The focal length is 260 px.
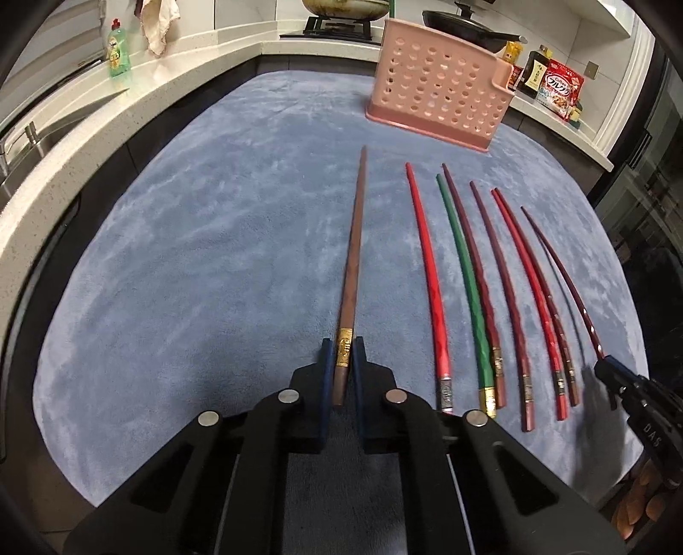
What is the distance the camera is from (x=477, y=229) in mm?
208

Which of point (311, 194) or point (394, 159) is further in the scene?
point (394, 159)

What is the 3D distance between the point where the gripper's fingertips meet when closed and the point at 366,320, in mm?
25

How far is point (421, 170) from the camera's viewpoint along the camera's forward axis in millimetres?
242

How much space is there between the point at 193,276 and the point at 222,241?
0.031 metres

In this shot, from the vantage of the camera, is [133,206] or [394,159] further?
[394,159]

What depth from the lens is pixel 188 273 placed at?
14.7 cm

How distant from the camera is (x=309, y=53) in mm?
492

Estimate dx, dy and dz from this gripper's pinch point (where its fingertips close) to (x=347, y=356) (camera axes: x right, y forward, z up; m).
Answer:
(0.003, 0.000, -0.006)

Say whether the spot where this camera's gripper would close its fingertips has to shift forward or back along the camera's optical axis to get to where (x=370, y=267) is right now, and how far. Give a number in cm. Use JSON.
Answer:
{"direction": "forward", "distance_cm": 3.7}

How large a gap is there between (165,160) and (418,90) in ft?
0.994

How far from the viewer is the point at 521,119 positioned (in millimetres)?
569

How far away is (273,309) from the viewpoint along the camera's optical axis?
14.4cm

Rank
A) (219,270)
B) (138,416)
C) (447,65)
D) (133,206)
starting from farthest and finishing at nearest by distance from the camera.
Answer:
(447,65) > (133,206) > (219,270) > (138,416)

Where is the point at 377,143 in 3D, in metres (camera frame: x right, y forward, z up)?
(0.039, 0.260, 0.146)

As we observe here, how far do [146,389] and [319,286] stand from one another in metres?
0.121

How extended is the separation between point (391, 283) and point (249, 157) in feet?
0.572

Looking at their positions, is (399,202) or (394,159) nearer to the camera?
(399,202)

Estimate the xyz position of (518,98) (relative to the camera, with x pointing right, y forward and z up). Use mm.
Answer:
(517, 504, 523)

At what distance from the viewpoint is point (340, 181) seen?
211 millimetres

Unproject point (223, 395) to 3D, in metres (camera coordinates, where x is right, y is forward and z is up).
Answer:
(-0.060, 0.114, -0.060)

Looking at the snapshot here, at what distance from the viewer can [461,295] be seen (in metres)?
0.167

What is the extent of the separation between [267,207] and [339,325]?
104mm

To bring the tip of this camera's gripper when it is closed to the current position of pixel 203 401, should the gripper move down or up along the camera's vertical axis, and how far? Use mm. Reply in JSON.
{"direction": "down", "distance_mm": 29}

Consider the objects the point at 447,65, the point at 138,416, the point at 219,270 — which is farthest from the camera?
the point at 447,65

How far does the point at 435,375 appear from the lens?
0.444ft

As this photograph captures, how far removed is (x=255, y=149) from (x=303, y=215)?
108 mm
